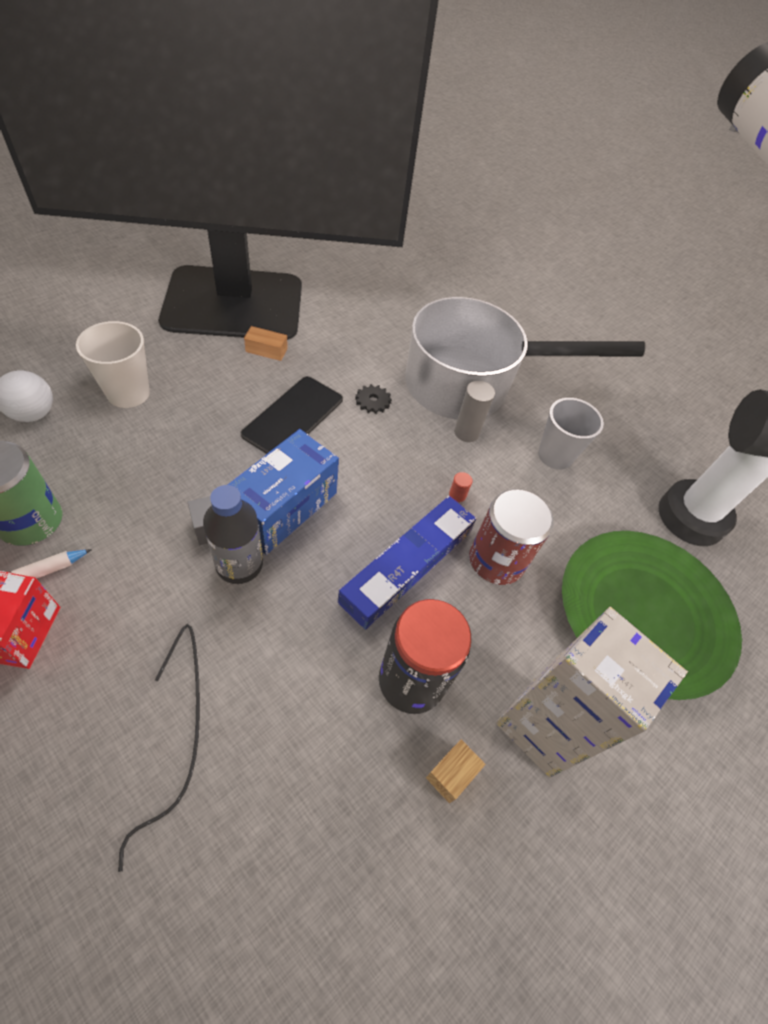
the box seen at (405, 562)-the pot seen at (480, 350) closer to camera:
the box
lens-to-marker seen at (51, 564) distance:
65.5cm
the spot at pixel (750, 472) distance from viewpoint:
68.5cm
estimated depth of the ball seen at (24, 396):
73.6cm
the spot at pixel (561, 883) depth (from camera):
54.9cm
